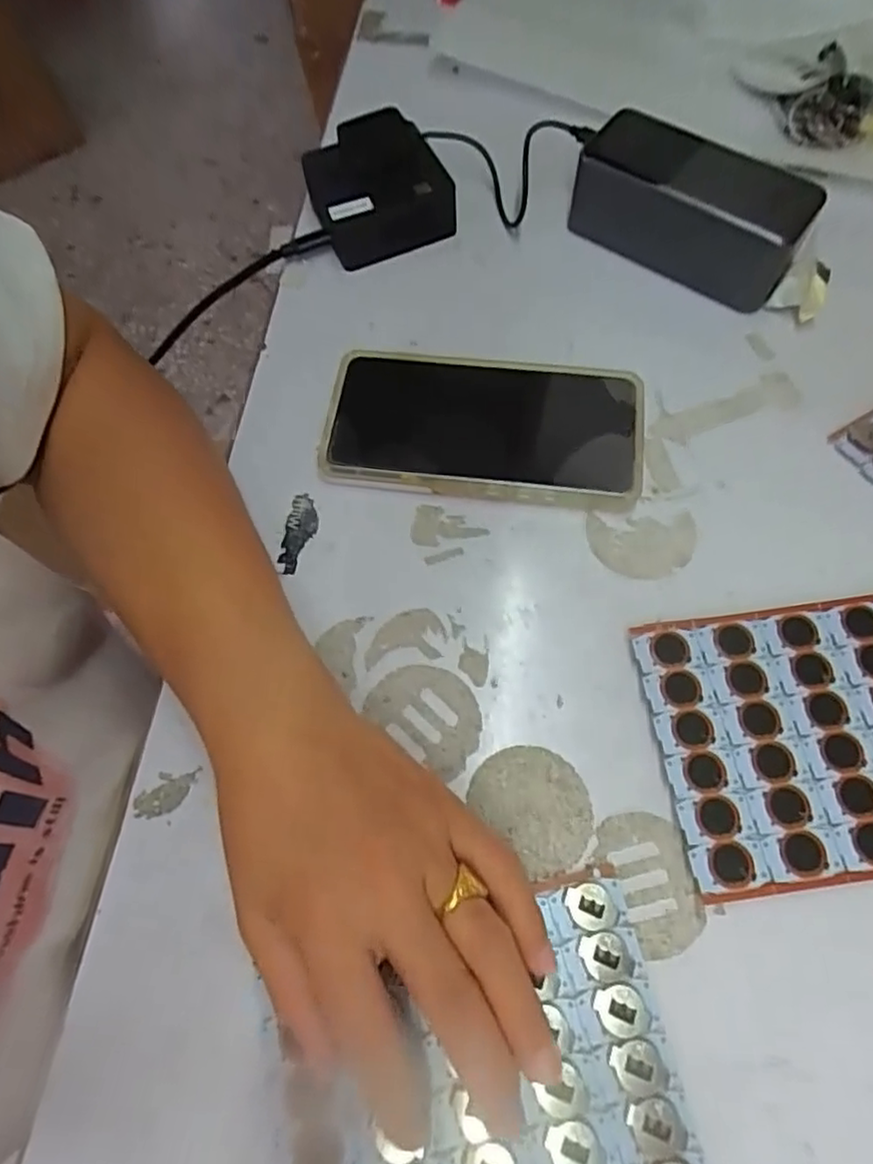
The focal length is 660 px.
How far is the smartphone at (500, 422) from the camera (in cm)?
35.3
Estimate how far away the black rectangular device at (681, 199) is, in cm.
38.3
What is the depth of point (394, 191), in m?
0.387
